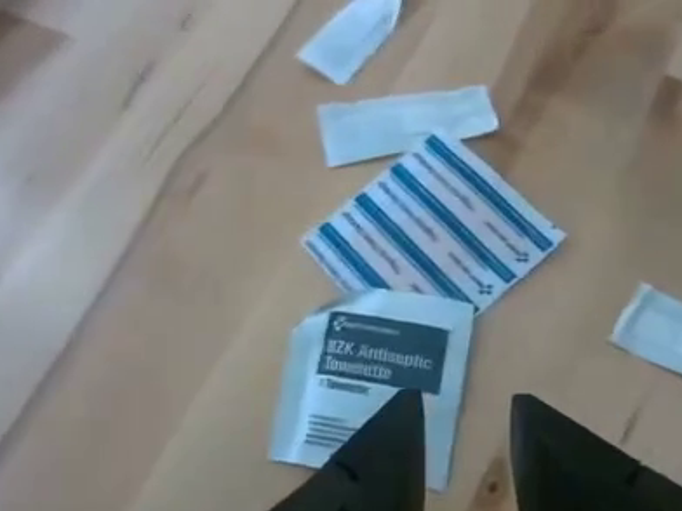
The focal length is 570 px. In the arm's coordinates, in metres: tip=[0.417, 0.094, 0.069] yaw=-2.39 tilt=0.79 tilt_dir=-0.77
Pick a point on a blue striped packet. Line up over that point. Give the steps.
Blue striped packet: at (434, 216)
Where the gripper would land: (470, 466)
Offset right in the picture: about -0.009 m
Offset up in the picture: about 0.080 m
Picture right, in the arm's axes = (cos(yaw), sin(yaw)) = (cos(-2.39), sin(-2.39)) = (-0.731, -0.683)
Picture up, in the arm's axes = (-sin(yaw), cos(yaw)) = (0.683, -0.731)
Move = offset right * picture right + offset up * picture up = -0.009 * (-0.731, -0.683) + 0.080 * (0.683, -0.731) = (0.061, -0.052) m
New position = tip + move = (0.417, 0.094) + (0.061, -0.052) = (0.478, 0.042) m
Distance to move = sqrt(0.061^2 + (-0.052)^2) = 0.080 m
Lined up before moving (within 0.02 m)? 0.080 >= 0.02, so no
